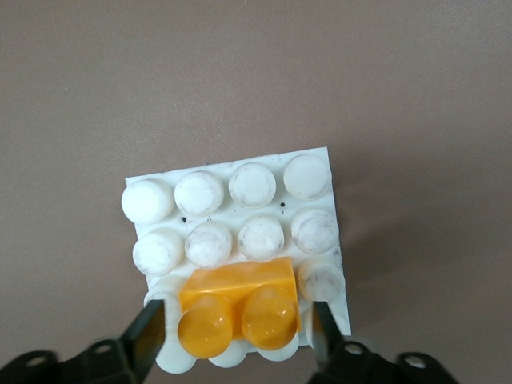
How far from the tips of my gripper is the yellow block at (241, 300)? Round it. 1 centimetre
